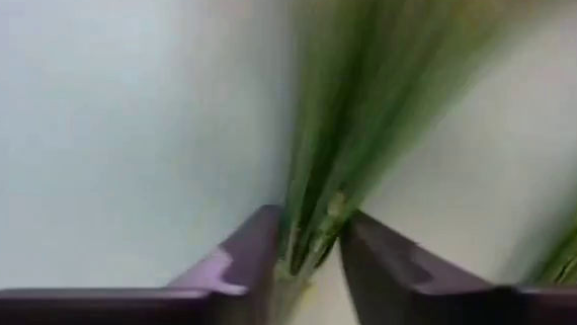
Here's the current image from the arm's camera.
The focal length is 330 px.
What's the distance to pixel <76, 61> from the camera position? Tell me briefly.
Maybe 9.5 centimeters.
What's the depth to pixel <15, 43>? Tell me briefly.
Maybe 9.3 centimeters.
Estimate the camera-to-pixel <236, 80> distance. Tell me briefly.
Depth: 9.8 centimeters.
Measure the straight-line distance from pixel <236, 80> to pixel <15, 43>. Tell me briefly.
Close to 6.4 centimeters.
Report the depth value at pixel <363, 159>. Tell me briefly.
It's about 10.1 centimeters away.
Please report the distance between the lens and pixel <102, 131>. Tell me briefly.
The depth is 10.0 centimeters.
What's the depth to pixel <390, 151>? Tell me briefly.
It's 10.3 centimeters away.
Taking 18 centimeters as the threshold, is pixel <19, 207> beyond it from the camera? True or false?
false
